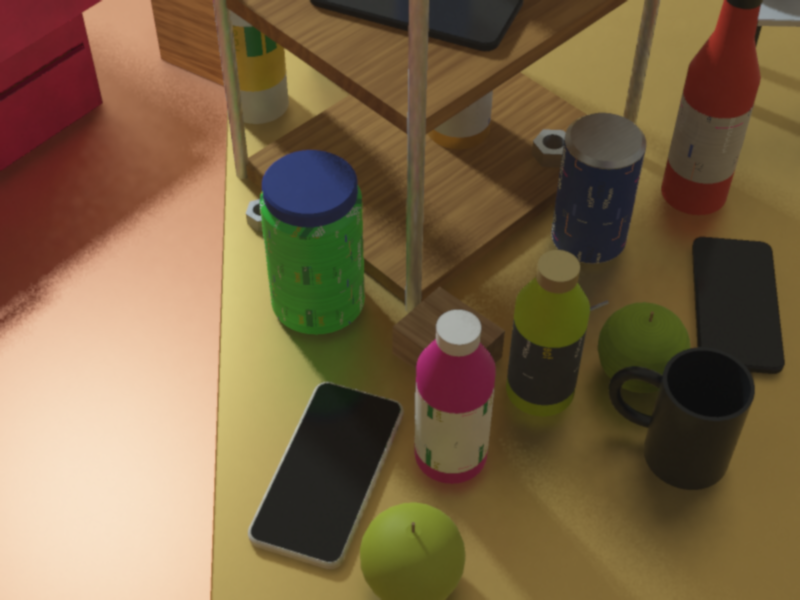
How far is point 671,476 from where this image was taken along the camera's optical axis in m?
0.94

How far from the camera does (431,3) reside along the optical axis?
98.1 centimetres

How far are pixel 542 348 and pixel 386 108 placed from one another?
210 mm

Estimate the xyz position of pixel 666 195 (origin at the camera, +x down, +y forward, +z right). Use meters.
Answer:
(-0.095, 1.139, 0.241)

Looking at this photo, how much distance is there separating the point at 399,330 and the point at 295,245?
0.11 m

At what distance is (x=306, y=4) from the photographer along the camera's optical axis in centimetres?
99.3

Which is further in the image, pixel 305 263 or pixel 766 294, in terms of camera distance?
pixel 766 294

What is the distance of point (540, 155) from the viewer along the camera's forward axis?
3.750 feet

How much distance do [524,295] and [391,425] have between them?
0.491 ft

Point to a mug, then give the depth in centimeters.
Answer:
(681, 432), 89.9 centimeters

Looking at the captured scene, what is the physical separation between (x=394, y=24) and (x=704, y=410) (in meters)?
0.38

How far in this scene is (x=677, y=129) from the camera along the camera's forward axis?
108.7 cm

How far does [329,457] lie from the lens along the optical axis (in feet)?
3.13

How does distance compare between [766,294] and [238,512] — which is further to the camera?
[766,294]

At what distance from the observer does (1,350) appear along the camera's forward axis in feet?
5.95

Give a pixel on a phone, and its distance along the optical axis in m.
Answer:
[738, 301], 1.056 m

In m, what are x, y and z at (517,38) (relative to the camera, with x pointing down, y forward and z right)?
(-0.201, 0.966, 0.090)

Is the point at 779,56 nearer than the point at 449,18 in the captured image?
No

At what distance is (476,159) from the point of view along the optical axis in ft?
3.79
